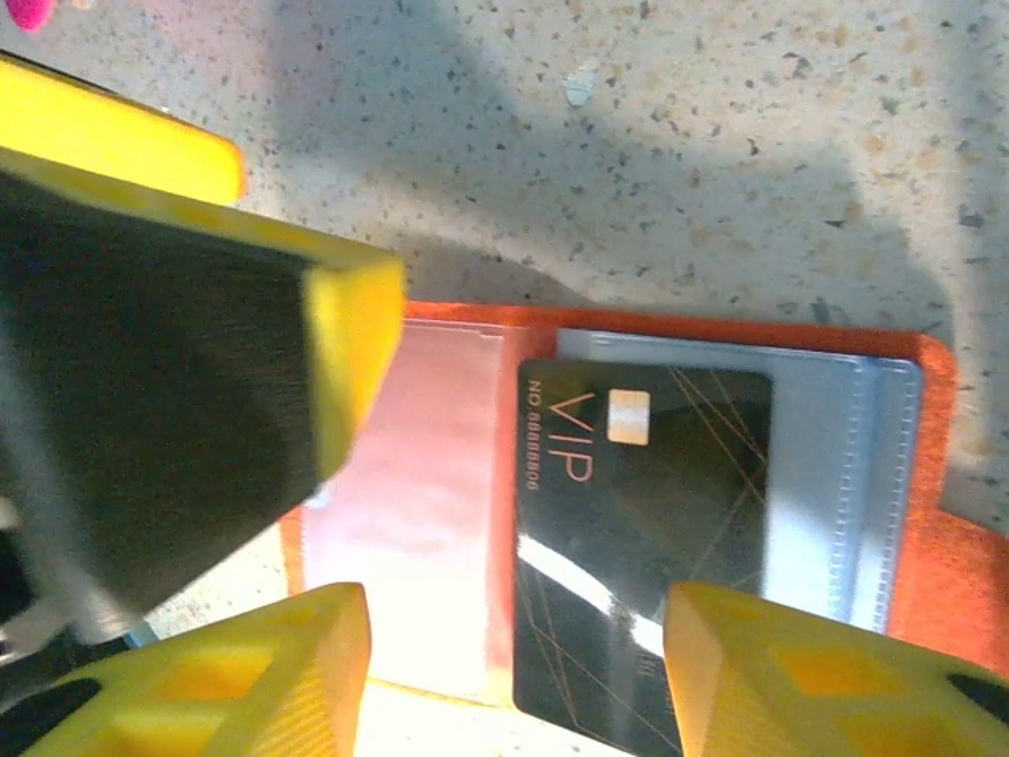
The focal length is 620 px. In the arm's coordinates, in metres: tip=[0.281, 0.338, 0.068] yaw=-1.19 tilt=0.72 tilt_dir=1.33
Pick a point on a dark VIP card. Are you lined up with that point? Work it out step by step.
Dark VIP card: at (639, 538)
Going straight down, the gripper lands at: (638, 539)
Error right in the image ~ 0.000 m
Error up in the image ~ 0.000 m
Image right, in the arm's axes = (cos(yaw), sin(yaw)) = (cos(-1.19), sin(-1.19)) = (0.372, -0.928)
Image up, in the arm's axes = (-sin(yaw), cos(yaw)) = (0.928, 0.372)
Move = error right * image right + error up * image up = 0.000 * (0.372, -0.928) + 0.000 * (0.928, 0.372) = (0.000, 0.000) m
Target = tip + move = (0.281, 0.338) + (0.000, 0.000) = (0.281, 0.338) m
Distance to move = sqrt(0.000**2 + 0.000**2) = 0.000 m
Lined up (within 0.02 m)? 0.000 < 0.02, so yes
